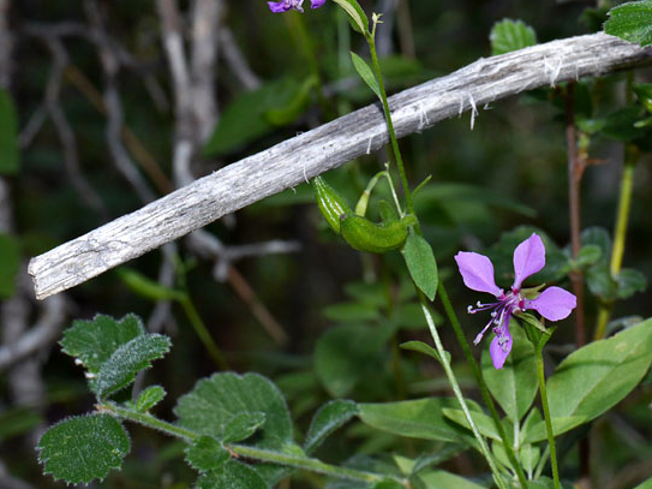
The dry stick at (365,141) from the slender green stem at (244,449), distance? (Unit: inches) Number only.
2.1
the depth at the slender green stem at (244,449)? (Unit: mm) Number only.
216
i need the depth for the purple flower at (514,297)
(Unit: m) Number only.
0.201
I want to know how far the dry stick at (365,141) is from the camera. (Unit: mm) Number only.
211
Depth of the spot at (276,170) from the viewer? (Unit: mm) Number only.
204
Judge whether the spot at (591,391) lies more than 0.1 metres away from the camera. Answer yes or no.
yes
